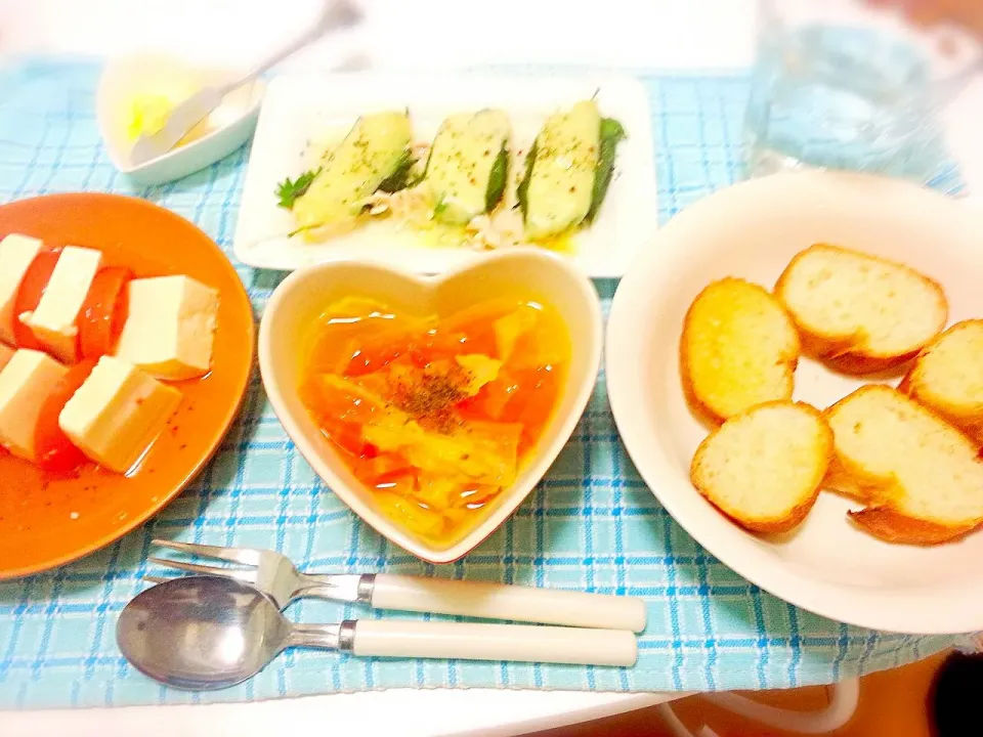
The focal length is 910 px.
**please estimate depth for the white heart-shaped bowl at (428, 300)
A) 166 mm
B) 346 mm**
B) 346 mm

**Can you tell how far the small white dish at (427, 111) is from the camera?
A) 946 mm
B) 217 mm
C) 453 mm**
C) 453 mm

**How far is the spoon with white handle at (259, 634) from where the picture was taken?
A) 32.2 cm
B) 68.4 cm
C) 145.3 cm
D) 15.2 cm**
A) 32.2 cm

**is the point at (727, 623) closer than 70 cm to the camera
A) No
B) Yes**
B) Yes

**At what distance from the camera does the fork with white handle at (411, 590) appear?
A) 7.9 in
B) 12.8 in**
B) 12.8 in

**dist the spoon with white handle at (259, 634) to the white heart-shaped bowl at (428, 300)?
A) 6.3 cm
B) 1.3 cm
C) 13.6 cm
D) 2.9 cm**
C) 13.6 cm

